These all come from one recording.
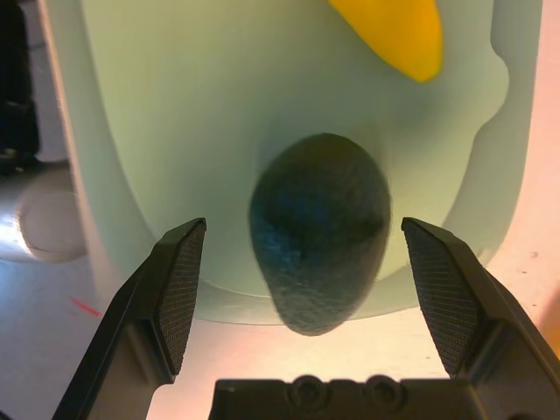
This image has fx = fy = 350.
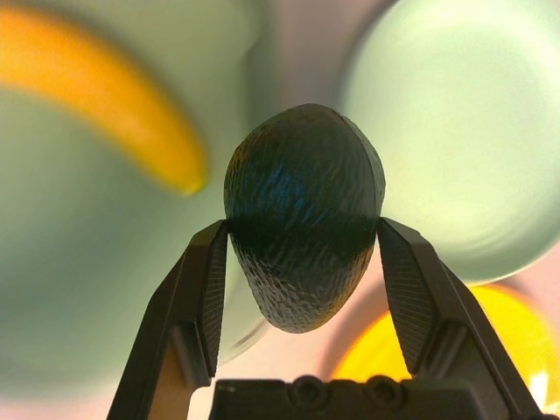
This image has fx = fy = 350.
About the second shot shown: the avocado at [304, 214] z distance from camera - 11.3 centimetres
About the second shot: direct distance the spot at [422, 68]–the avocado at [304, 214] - 15.1 centimetres
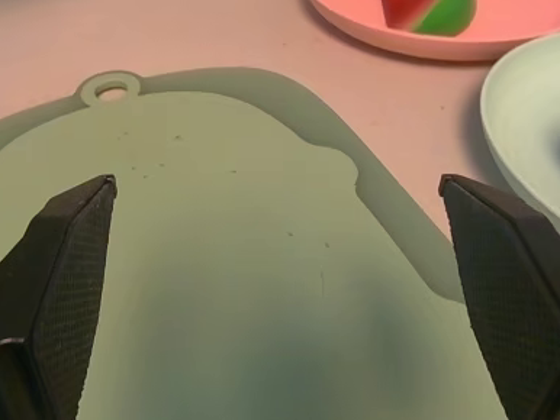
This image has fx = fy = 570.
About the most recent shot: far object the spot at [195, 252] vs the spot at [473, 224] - the spot at [195, 252]
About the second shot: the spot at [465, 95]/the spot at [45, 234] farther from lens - the spot at [465, 95]
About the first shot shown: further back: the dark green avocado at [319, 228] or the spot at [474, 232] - the spot at [474, 232]
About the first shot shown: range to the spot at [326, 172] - 10.4 centimetres
